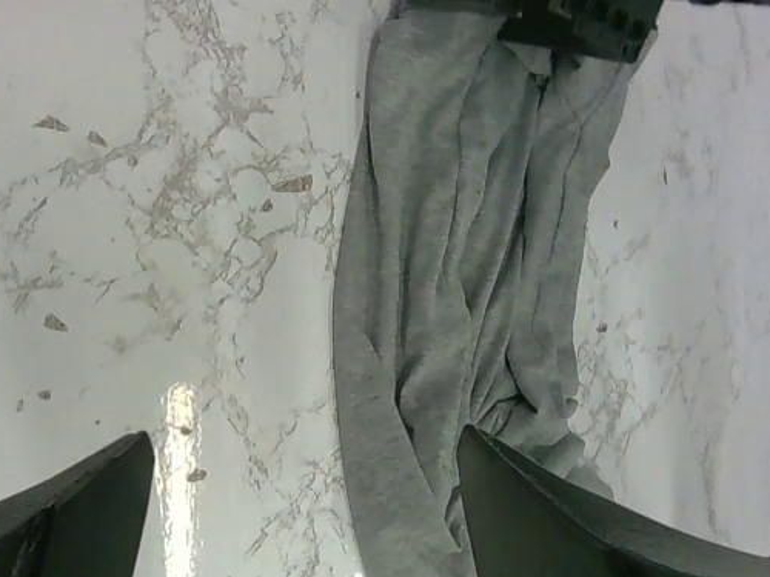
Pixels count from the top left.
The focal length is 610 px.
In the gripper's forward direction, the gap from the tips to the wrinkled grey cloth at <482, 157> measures 267 millimeters.
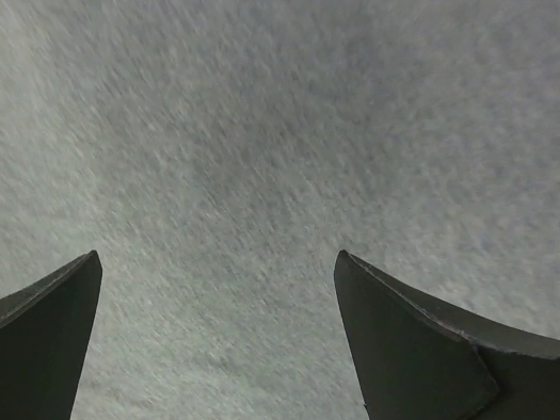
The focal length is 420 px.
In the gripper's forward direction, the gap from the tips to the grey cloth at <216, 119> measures 108 millimeters.
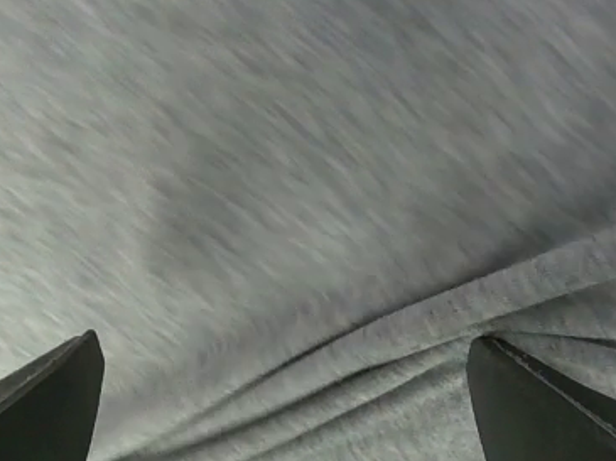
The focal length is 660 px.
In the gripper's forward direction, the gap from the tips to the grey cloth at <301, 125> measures 31 millimeters.
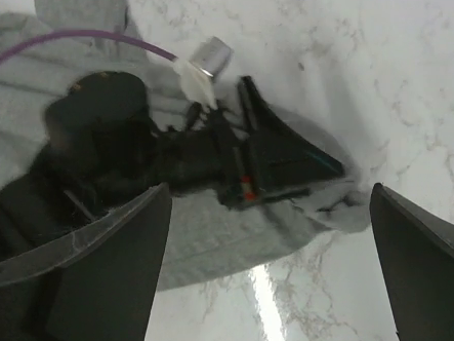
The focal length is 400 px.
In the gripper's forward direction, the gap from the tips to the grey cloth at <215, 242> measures 136 millimeters.
